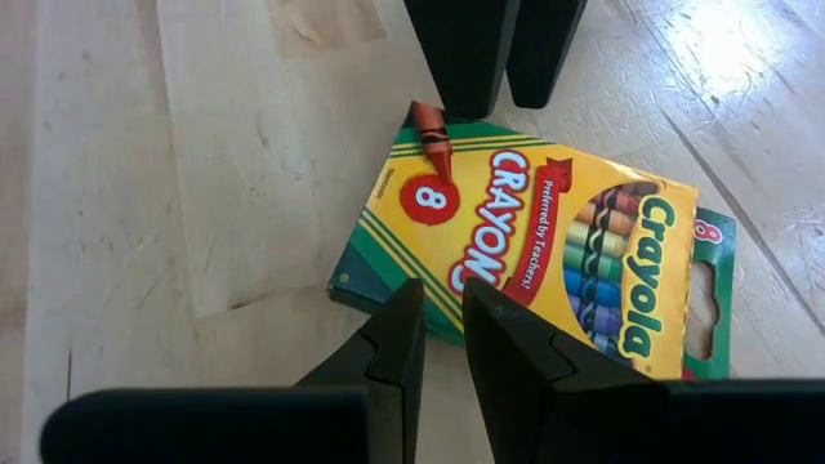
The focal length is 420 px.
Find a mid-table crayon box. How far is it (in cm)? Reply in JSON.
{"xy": [560, 224], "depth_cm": 12.5}
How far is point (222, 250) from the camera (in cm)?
13.1
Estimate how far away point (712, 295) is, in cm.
12.7
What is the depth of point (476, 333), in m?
0.098
